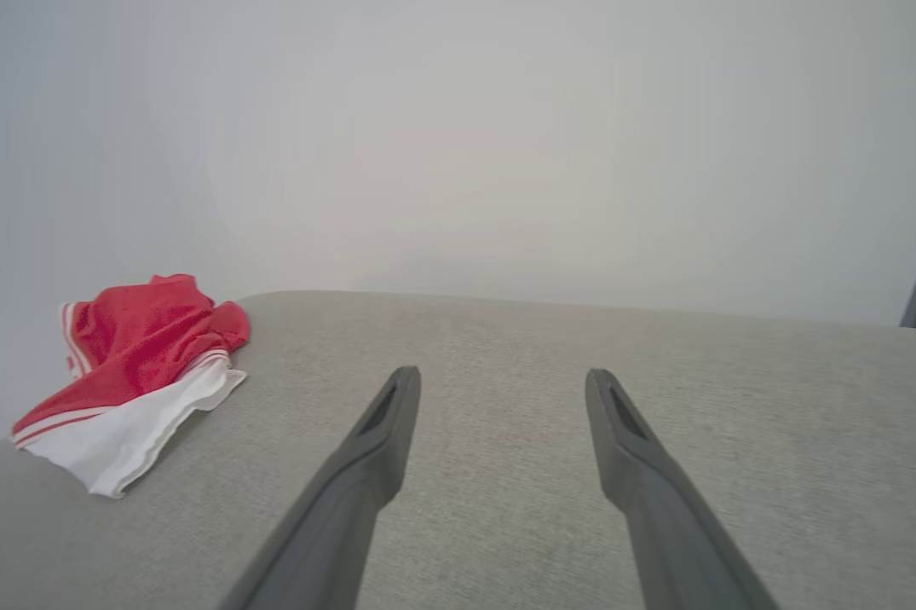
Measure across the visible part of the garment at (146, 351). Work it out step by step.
True size ~ 20.1 cm
Opposite edges: (74, 473), (191, 277)
Size in pixels = sqrt((191 - 74)**2 + (473 - 277)**2) = 228 px
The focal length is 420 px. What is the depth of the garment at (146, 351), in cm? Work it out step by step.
Distance = focal length * true size / size in pixels = 420 * 20.1 / 228 = 37.0 cm
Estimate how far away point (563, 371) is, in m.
0.297
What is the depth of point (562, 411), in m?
0.263
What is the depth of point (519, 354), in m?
0.324
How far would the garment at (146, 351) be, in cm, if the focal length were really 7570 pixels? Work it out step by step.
Distance = focal length * true size / size in pixels = 7570 * 20.1 / 228 = 667.4 cm
